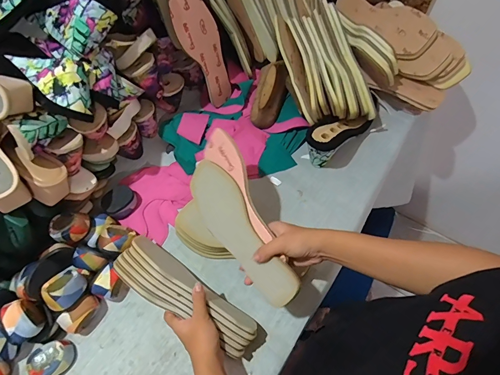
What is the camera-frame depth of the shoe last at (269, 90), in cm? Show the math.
Opposite edges: (280, 60), (261, 129)
Actual size parallel to the image plane: about 15.4 cm
Size in the image = sqrt((280 - 261)^2 + (129 - 60)^2) = 72 px
Focal length: about 320 px
Distance = focal length * actual size / size in the image = 320 * 15.4 / 72 = 68.4 cm
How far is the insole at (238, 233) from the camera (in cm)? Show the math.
Opposite edges: (197, 166), (288, 303)
Actual size parallel to the image plane: about 24.7 cm
Size in the image = sqrt((288 - 197)^2 + (303 - 166)^2) = 164 px
Distance = focal length * actual size / size in the image = 320 * 24.7 / 164 = 48.2 cm
